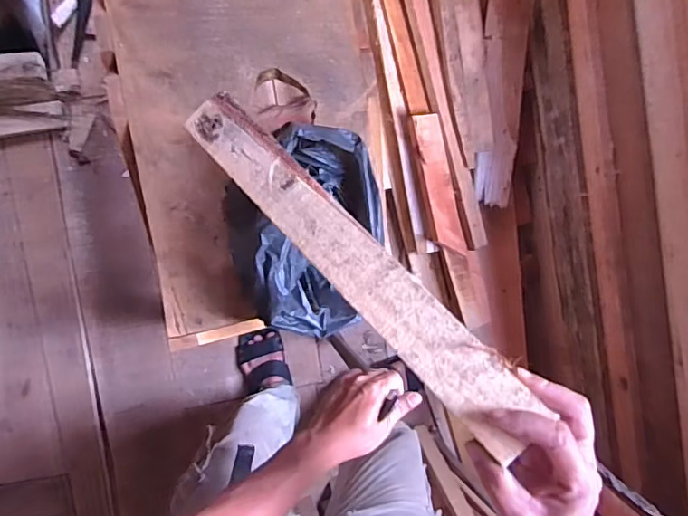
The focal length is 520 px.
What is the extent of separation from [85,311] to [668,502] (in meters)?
1.299

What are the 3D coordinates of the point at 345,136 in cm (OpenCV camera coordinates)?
(0.2, -14.3, 61.4)

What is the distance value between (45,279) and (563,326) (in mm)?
1250

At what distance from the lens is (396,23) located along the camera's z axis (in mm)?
1195

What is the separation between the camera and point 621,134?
3.107ft

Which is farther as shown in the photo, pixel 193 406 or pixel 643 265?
pixel 193 406

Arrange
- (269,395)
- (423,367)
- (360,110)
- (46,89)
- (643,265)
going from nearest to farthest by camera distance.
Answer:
(423,367) → (360,110) → (643,265) → (269,395) → (46,89)

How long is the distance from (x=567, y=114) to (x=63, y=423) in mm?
1364

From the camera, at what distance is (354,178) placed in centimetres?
63.1

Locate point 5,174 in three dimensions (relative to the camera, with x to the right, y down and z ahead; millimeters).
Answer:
(-772, -190, 1218)

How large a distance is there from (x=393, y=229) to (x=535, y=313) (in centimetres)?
42.7

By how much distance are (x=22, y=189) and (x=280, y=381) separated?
0.742 m

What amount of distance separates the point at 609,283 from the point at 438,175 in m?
0.434

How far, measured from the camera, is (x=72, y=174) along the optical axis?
122.8 cm

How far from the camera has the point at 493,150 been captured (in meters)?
1.198

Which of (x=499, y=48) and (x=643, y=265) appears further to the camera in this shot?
(x=499, y=48)

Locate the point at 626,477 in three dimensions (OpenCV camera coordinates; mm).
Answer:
(587, 455, 1036)

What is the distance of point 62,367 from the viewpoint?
4.100 ft

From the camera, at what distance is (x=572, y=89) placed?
107.6 cm

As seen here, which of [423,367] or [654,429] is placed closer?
[423,367]

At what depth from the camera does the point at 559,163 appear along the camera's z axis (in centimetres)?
117.0

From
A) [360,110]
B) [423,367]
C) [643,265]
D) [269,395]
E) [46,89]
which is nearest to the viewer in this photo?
[423,367]

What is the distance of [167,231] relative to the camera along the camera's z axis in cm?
65.1
